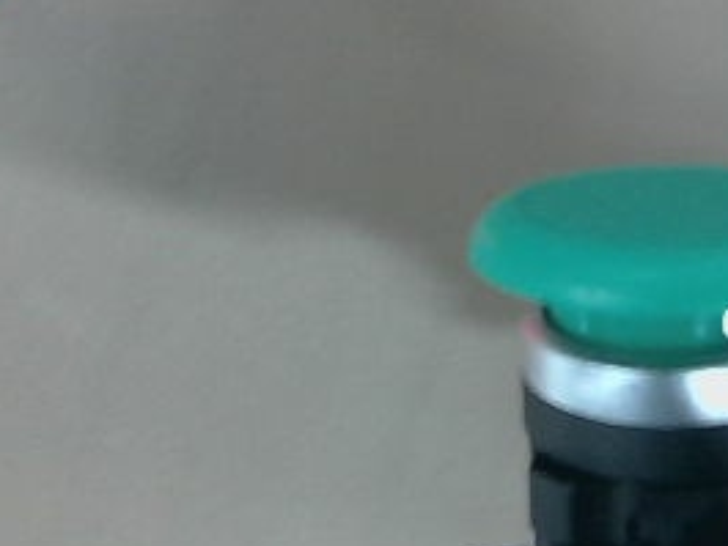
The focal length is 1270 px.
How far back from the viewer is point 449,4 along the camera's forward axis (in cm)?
24.4

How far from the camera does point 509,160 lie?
9.84 inches

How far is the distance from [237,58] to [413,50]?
0.034 m

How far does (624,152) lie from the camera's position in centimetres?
24.7

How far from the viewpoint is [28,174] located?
10.19 inches

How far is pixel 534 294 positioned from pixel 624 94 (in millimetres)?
128

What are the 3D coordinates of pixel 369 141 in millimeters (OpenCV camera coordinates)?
(1, -26, 251)

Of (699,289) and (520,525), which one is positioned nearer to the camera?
(699,289)

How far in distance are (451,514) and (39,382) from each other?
8.7cm

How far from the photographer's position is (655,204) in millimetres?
134

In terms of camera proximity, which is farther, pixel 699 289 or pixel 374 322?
pixel 374 322

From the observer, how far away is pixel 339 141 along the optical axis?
9.92 inches

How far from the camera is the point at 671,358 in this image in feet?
0.405

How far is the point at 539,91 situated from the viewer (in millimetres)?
246

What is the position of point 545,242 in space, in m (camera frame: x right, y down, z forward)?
(0.018, -0.003, 0.127)

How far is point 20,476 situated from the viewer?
0.273 metres

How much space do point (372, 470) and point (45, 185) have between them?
0.086 metres

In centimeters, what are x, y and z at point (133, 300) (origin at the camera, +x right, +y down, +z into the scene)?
(-4.5, 0.5, 26.3)

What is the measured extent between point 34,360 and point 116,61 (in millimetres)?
62

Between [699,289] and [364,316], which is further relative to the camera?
[364,316]

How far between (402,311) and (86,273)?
0.062 m
